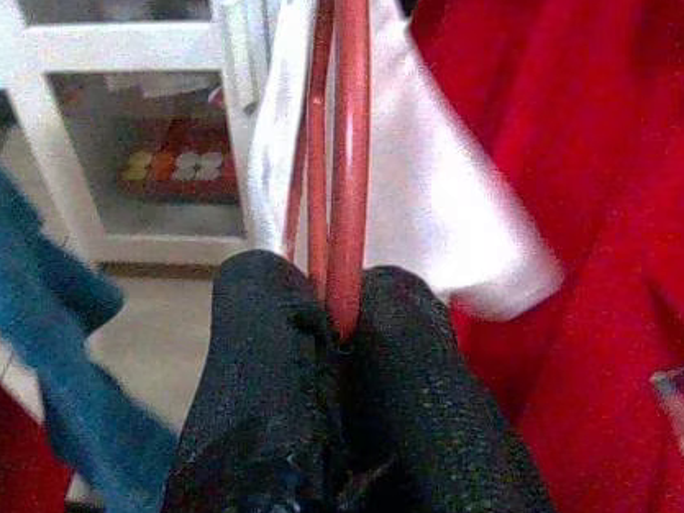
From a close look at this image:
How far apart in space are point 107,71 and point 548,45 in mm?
661

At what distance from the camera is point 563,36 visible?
10.31 inches

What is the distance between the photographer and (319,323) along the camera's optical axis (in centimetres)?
7.7

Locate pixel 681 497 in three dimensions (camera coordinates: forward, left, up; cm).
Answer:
(34.2, -16.1, -11.5)

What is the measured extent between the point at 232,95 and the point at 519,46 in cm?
57.2

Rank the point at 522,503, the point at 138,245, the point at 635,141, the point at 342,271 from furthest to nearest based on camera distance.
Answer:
the point at 138,245, the point at 635,141, the point at 342,271, the point at 522,503

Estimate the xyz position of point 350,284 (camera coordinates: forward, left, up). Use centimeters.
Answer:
(8.4, -0.1, -0.3)

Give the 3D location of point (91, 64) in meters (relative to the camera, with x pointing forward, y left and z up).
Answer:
(0.788, 0.309, 0.237)

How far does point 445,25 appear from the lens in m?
0.304

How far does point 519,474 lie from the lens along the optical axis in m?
0.064

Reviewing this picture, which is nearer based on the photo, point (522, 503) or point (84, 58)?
point (522, 503)

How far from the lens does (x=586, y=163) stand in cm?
27.8

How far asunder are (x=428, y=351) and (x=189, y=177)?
3.390ft

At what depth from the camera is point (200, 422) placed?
0.065 metres

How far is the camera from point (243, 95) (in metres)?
0.794

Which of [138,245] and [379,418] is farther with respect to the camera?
[138,245]

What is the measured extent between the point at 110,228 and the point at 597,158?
0.878 meters

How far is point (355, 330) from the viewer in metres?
0.083

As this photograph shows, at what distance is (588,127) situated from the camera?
270 mm

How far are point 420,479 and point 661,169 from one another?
229mm

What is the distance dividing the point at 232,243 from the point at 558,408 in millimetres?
713

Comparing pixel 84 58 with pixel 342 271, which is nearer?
pixel 342 271

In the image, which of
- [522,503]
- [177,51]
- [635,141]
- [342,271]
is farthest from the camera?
[177,51]
